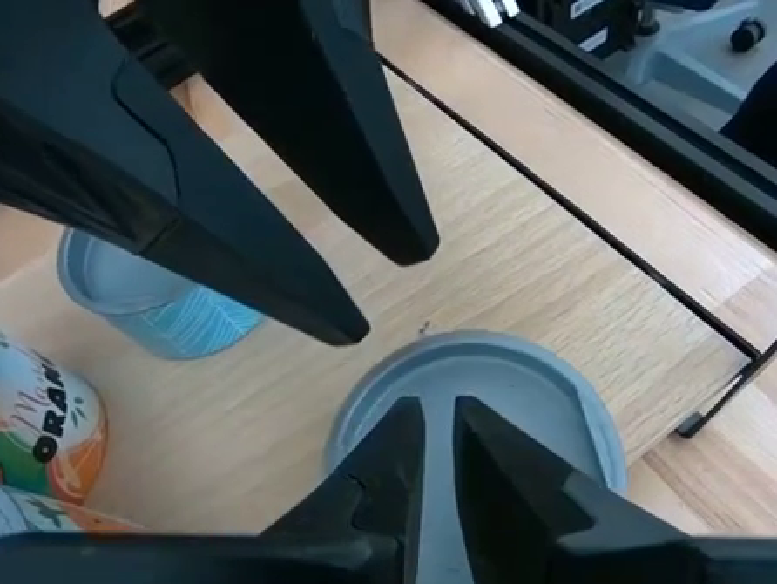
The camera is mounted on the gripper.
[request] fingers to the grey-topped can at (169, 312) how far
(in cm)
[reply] 9.4
